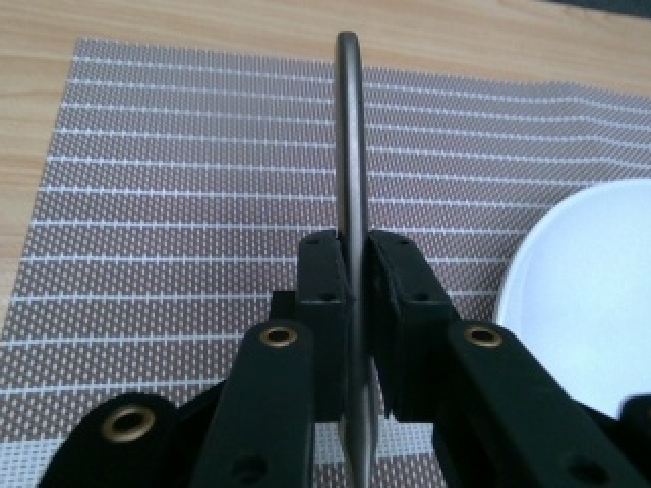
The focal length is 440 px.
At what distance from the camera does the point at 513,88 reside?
0.734ft

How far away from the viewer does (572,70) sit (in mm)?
245

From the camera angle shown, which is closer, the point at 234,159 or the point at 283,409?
the point at 283,409

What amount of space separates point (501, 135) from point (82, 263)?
0.179 m

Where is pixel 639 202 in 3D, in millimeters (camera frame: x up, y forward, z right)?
(16, 175, 122)

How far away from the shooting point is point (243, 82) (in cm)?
18.4

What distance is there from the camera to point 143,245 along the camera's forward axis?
138mm

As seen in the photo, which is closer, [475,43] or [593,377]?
[593,377]

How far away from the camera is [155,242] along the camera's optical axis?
140 millimetres

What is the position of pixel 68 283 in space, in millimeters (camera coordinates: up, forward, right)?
(-12, 127, -76)

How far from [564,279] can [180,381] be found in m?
0.131

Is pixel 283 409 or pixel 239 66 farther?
pixel 239 66

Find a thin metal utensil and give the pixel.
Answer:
(350, 165)

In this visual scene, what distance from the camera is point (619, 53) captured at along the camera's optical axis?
26.5 centimetres

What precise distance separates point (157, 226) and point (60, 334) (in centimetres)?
4.3

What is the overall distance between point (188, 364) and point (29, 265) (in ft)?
0.185

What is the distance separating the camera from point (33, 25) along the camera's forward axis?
0.574ft

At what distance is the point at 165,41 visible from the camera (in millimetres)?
186
